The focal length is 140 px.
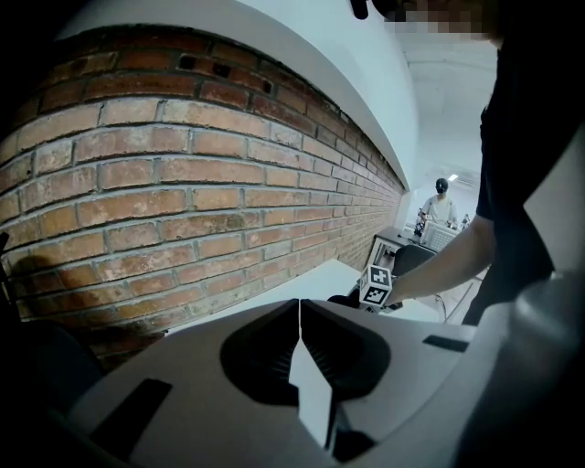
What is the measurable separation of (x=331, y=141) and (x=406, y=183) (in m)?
1.77

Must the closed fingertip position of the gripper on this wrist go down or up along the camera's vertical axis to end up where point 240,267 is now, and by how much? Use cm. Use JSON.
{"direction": "down", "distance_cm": 4.4}

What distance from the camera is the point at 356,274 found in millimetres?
664

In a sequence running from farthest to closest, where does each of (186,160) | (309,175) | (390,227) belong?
1. (390,227)
2. (309,175)
3. (186,160)

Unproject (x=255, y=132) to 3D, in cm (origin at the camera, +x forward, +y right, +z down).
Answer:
(28.4, -9.3, -24.5)

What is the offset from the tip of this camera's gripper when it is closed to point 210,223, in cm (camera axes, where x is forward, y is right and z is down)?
(17.9, -19.9, -7.8)

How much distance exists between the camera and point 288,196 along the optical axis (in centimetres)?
42.0

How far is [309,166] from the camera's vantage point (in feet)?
1.44

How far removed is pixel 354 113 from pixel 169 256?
716mm

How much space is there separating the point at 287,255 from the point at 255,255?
137 millimetres

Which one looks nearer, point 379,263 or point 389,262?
point 379,263

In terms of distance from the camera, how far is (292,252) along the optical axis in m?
0.52

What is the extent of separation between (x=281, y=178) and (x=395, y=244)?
1405mm

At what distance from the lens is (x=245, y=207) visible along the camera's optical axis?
338 millimetres

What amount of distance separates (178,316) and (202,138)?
0.45 m

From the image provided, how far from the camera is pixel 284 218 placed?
44.0cm

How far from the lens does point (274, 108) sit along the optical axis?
0.28 m

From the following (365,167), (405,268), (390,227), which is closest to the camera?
(365,167)

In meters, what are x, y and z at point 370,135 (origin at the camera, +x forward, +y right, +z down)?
(0.535, 0.372, -0.479)

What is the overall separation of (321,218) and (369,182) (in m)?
0.56

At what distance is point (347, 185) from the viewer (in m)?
0.65

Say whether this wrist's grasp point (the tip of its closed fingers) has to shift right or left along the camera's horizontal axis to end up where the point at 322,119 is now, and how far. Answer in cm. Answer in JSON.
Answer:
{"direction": "right", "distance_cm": 9.1}

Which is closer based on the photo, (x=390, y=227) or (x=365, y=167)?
(x=365, y=167)

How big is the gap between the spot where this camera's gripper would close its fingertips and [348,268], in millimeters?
683

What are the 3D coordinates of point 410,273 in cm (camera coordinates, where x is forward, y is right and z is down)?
(29.7, 31.3, 10.6)

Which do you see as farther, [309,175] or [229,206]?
[309,175]

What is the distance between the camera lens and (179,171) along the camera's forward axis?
21.0cm
